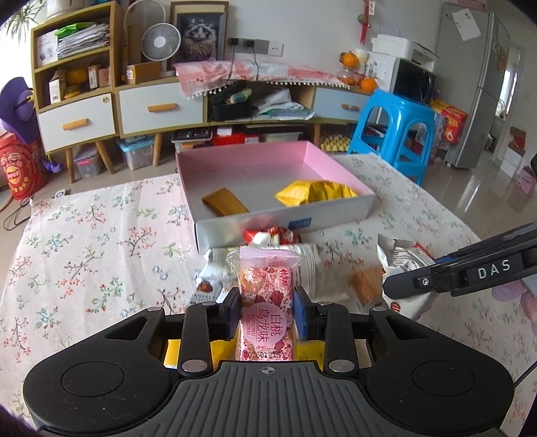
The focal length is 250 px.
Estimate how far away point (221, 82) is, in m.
0.911
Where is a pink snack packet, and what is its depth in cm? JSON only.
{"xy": [267, 302], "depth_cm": 13.3}
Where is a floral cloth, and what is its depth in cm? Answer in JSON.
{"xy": [94, 235], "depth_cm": 28.0}
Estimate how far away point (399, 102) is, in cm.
92.5
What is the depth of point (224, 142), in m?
1.110
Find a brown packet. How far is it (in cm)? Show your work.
Position in the image: (224, 202)
Edges: (215, 214), (234, 195)
Apparent span = sqrt((234 - 215)^2 + (214 - 195)^2) = 27 px
Actual span ≈ 3.7 cm
Depth = focal length * actual span / apparent span = 250 * 3.7 / 27 = 34.3 cm
